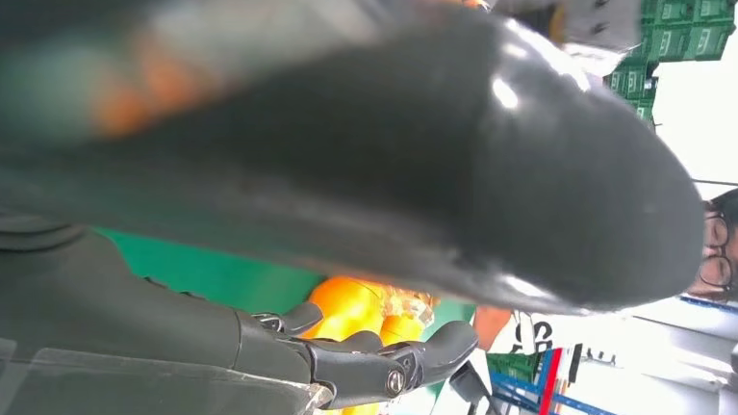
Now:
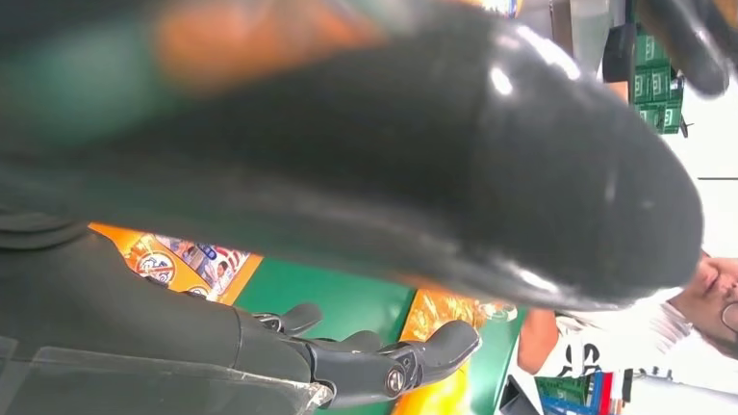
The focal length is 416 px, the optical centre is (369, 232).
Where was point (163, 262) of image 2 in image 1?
hidden
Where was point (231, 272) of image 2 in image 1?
hidden
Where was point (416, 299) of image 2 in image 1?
hidden
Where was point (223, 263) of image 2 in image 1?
hidden
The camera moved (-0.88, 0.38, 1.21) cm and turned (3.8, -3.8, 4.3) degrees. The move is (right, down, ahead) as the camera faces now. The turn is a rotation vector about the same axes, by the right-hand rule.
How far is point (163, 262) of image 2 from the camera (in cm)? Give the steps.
Match in image 1: hidden, so can't triangulate
Depth ~ 18.2 cm
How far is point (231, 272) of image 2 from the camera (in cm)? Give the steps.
Match in image 1: hidden, so can't triangulate
Depth ~ 21.1 cm
